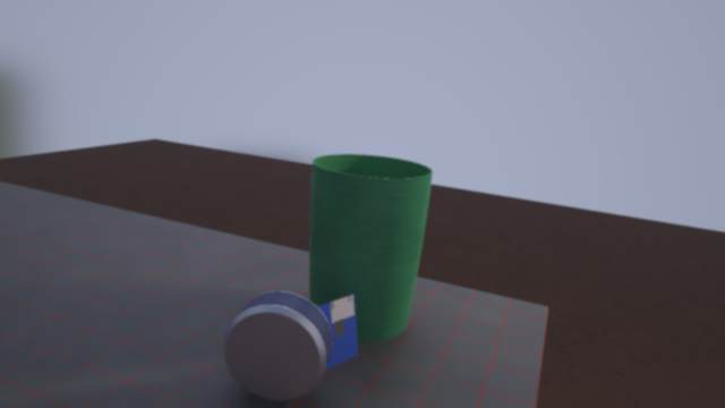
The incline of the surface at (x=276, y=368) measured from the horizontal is 90 degrees.
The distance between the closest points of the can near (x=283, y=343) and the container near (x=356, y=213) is 78 millimetres.
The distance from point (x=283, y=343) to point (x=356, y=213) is 140 millimetres.
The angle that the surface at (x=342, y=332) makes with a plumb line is 12 degrees.
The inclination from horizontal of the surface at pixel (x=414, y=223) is 88 degrees.
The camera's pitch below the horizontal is 15 degrees.
